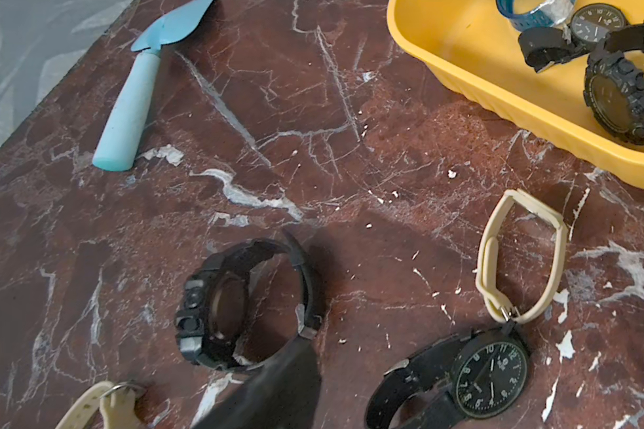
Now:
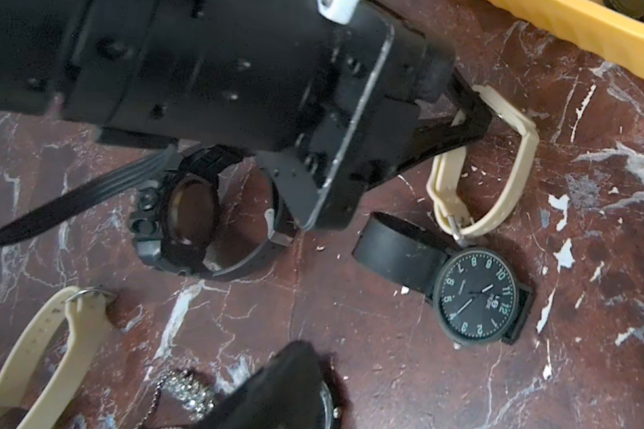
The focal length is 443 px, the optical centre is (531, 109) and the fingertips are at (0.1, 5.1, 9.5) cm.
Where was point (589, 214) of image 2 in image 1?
[586, 307]
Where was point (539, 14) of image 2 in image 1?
[538, 127]
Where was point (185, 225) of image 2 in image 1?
[221, 321]
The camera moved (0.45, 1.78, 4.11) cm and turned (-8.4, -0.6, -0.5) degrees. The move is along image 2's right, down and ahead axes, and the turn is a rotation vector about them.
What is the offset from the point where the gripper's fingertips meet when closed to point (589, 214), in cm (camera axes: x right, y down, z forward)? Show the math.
Same point in image 1: (586, 307)
Lens distortion: small, but non-square pixels can throw off triangulation
Estimated depth ≈ 21.9 cm
Right of the camera ≈ 2.9 cm
Down from the camera ≈ 4.8 cm
Offset = (right, down, depth) - fingertips = (2.9, 4.8, 21.9) - (0.1, 5.1, 9.5) = (2.8, -0.3, 12.4) cm
Would closing now pinch that exact spot? no
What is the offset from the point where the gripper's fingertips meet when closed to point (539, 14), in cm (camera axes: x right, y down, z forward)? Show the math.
Same point in image 1: (538, 127)
Lens distortion: small, but non-square pixels can throw off triangulation
Estimated depth ≈ 22.9 cm
Right of the camera ≈ 0.4 cm
Down from the camera ≈ -4.6 cm
Offset = (right, down, depth) - fingertips = (0.4, -4.6, 22.9) - (0.1, 5.1, 9.5) = (0.3, -9.7, 13.4) cm
Would closing now pinch that exact spot? no
